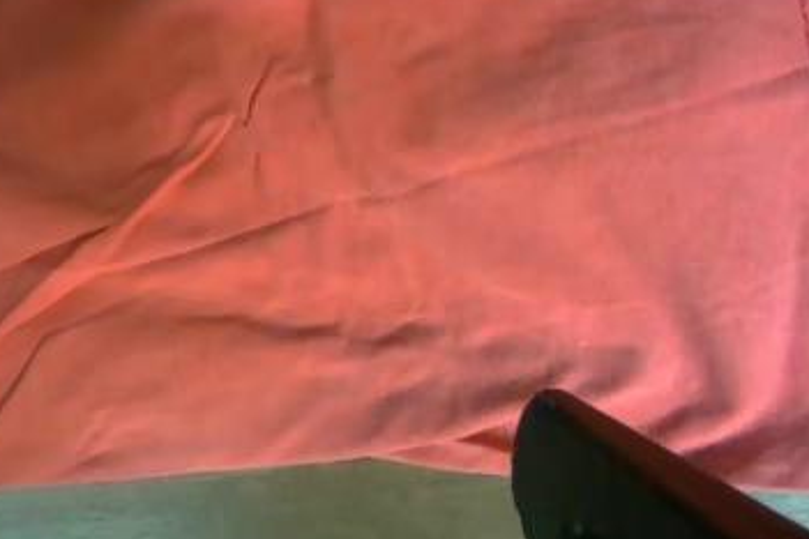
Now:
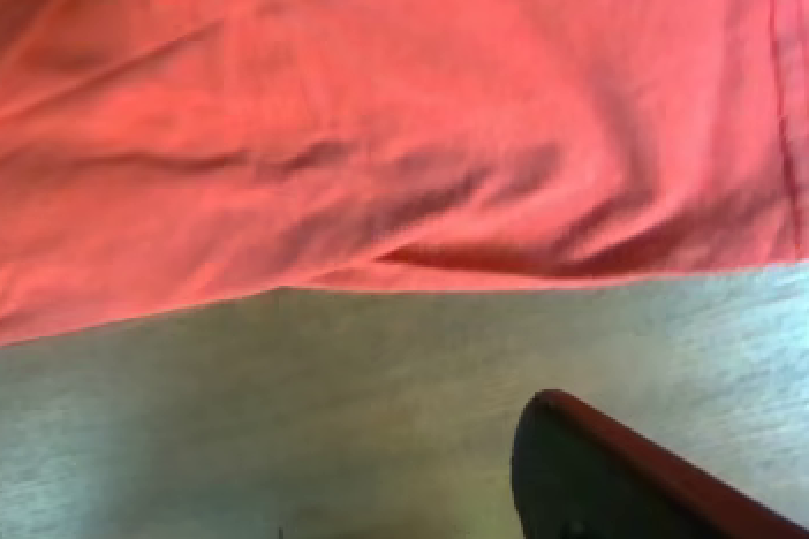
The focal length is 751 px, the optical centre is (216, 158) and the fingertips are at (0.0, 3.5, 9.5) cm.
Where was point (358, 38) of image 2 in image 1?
[450, 233]
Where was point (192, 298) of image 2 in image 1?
[279, 458]
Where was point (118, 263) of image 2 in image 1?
[211, 418]
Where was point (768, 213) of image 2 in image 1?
out of view
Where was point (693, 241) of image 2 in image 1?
[774, 456]
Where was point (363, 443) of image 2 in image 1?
out of view
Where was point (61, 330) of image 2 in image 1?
[150, 475]
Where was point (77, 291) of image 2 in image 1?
[169, 440]
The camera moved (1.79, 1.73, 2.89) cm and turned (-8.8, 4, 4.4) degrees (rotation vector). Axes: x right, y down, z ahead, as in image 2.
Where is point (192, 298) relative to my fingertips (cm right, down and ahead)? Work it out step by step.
In image 1: (279, 458)
Lens distortion: small
Corrected for the turn = (279, 458) rotated by (8.8, -4, -4.4) degrees = (242, 327)
Shift in x = 242 - 192 = 50 px
Pixels from centre = 242 - 216 = 26 px
Depth = (focal length × move right - pixels from centre × move ahead) / shift = (751 × 1.79 - 26 × 2.89) / 50 = (1344.29 - 75.14) / 50 = 1269.15 / 50 = 25.4 cm
Right of the camera = (x - centre x) × depth / focal length = (192 - 216) × 25.4 / 751 = -0.8 cm
Down from the camera = (y - centre y) × depth / focal length = (298 - 158) × 25.4 / 751 = 4.7 cm
Offset = (right, down, depth) - fingertips = (-0.8, 4.7, 25.4) - (0.0, 3.5, 9.5) = (-0.8, 1.2, 15.9) cm
Between the fingers? no
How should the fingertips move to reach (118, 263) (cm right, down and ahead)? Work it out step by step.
In image 1: (211, 418)
Lens distortion: small
Corrected for the turn = (211, 418) rotated by (8.8, -4, -4.4) degrees = (175, 296)
Shift in x = 175 - 118 = 57 px
Pixels from centre = 175 - 216 = -41 px
Depth = (focal length × move right - pixels from centre × move ahead) / shift = (751 × 1.79 - (-41) × 2.89) / 57 = (1344.29 - (-118.49)) / 57 = 1462.78 / 57 = 25.7 cm
Right of the camera = (x - centre x) × depth / focal length = (118 - 216) × 25.7 / 751 = -3.4 cm
Down from the camera = (y - centre y) × depth / focal length = (263 - 158) × 25.7 / 751 = 3.6 cm
Offset = (right, down, depth) - fingertips = (-3.4, 3.6, 25.7) - (0.0, 3.5, 9.5) = (-3.4, 0.1, 16.2) cm
Between the fingers? no
